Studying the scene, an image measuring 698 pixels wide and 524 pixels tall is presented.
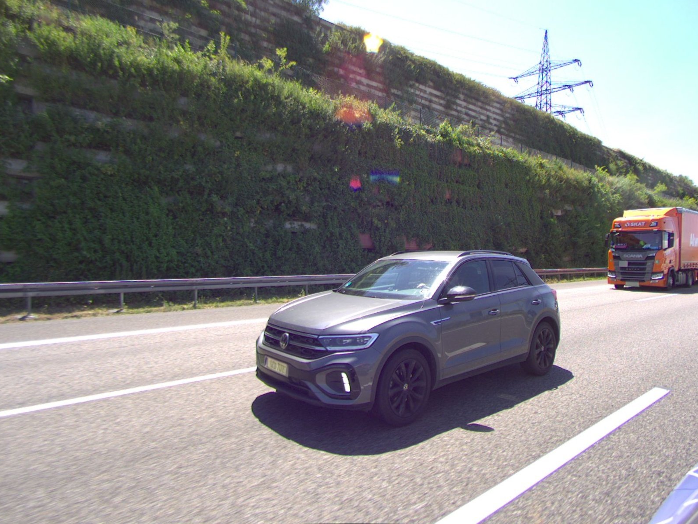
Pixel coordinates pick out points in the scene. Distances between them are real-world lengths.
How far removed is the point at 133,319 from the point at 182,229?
603 centimetres

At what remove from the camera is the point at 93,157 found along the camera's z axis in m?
14.0

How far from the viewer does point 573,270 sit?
2843 cm

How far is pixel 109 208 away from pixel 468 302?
13.0 metres

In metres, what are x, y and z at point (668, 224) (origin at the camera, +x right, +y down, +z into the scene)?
(15.04, -1.71, 20.15)

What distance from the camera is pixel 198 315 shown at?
10.6 metres

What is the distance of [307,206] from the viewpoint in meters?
18.4

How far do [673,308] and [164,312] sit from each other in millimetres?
14213

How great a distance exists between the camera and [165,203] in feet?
49.4

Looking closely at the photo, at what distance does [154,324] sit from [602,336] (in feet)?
29.2

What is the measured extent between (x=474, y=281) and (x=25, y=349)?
22.7ft

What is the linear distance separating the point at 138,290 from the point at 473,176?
21940mm

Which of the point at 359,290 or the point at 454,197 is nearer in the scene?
the point at 359,290

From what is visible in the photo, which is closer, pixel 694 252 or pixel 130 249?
pixel 130 249

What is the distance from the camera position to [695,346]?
7.17 meters

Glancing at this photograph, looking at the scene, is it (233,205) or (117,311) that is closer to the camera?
(117,311)

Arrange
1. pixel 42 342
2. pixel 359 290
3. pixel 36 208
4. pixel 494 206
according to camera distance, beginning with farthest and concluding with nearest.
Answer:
pixel 494 206, pixel 36 208, pixel 42 342, pixel 359 290

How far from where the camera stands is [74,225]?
519 inches

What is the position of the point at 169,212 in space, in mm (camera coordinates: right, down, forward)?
(-6501, -1721, 15735)

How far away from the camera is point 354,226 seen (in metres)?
20.2

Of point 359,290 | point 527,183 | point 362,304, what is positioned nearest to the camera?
point 362,304

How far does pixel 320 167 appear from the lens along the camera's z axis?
19958 millimetres

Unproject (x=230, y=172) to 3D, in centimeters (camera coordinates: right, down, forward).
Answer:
(-464, -338, 1701)
